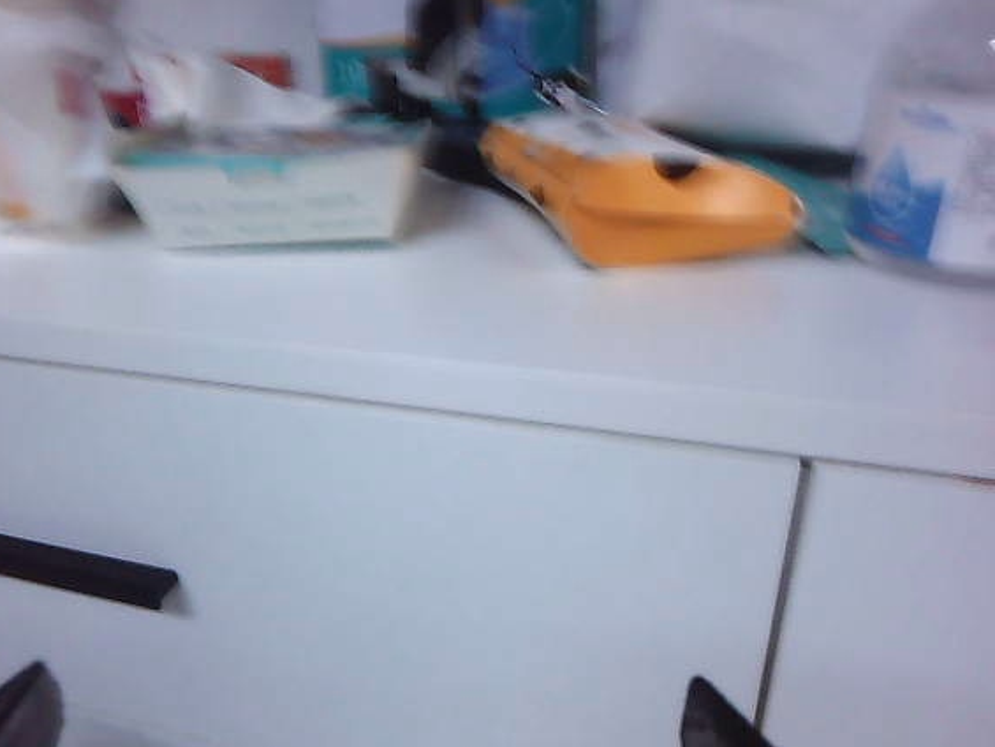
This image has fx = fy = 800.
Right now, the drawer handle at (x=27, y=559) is 289 mm from the gripper tips.
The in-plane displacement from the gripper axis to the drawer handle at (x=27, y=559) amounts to 166 mm left and 156 mm down.
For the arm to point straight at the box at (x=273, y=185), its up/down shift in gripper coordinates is 24 mm down.
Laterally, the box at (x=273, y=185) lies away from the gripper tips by 66 mm left.
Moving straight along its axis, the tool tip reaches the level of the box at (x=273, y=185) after 262 mm.
